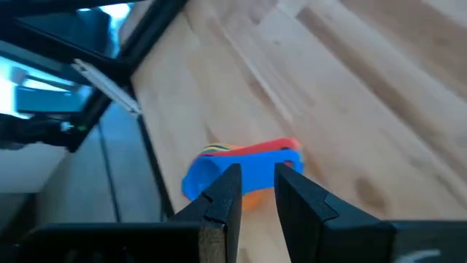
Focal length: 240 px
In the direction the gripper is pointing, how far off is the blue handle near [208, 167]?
128 mm ahead.
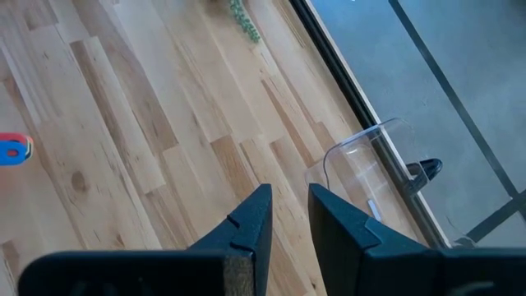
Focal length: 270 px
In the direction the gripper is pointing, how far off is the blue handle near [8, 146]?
212 mm ahead.
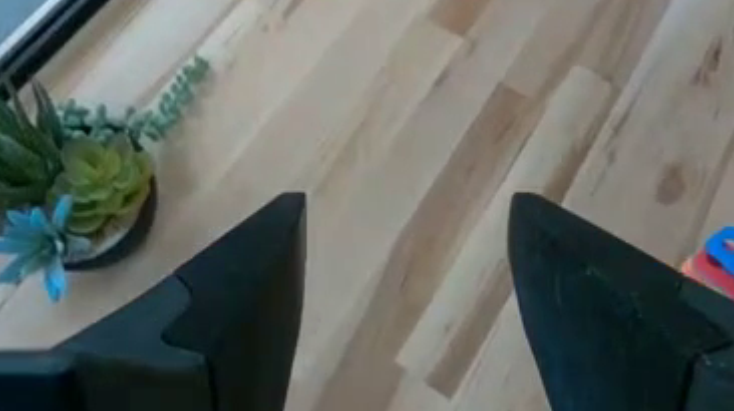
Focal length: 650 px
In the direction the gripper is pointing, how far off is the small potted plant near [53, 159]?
276 mm ahead.
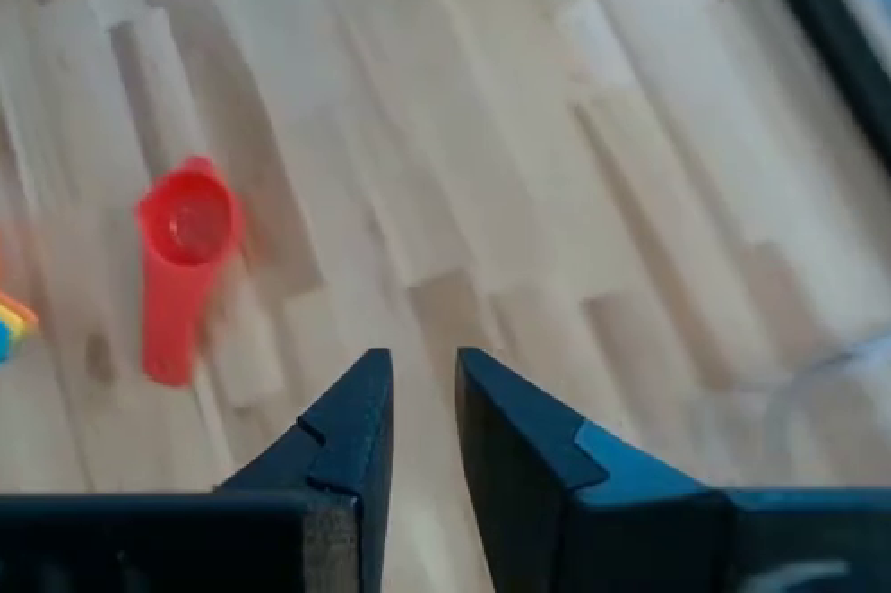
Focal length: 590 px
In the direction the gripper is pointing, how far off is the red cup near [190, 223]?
256 mm ahead.
